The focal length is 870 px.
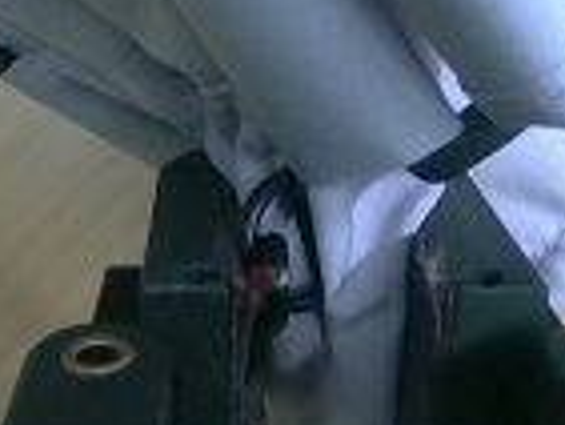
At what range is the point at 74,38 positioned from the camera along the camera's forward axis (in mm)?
92

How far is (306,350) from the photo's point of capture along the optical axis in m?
0.09

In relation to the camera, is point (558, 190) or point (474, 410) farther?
point (558, 190)

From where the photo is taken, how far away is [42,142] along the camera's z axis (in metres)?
0.26

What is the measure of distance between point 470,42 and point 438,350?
0.03m

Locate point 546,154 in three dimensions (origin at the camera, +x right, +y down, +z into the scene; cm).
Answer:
(3.1, -0.7, 10.3)

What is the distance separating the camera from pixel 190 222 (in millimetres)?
87

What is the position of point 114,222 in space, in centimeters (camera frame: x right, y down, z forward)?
(-5.0, 0.3, 25.4)

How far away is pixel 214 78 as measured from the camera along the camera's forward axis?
86 millimetres

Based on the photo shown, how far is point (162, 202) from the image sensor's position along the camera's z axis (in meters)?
0.09

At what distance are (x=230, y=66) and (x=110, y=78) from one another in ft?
0.07

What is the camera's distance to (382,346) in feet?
0.29

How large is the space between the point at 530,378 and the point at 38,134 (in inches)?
8.14

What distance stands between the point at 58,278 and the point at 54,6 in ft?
0.54

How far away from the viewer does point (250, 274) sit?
87mm

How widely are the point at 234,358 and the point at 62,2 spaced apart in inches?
1.63

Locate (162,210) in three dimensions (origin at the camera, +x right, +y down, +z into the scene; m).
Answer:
(-0.012, 0.000, 0.089)

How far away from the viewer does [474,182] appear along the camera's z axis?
0.10 meters
